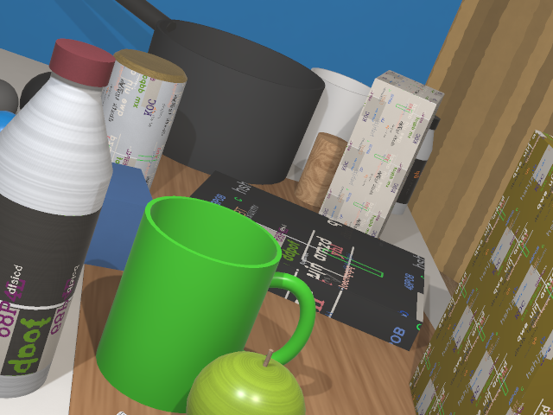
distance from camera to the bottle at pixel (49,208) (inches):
16.5
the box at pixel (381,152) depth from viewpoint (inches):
32.6
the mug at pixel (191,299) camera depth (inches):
18.7
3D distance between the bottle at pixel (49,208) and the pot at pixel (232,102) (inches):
18.6
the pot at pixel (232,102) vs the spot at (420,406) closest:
spot at (420,406)
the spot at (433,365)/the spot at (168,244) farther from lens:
spot at (433,365)
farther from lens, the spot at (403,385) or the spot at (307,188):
spot at (307,188)
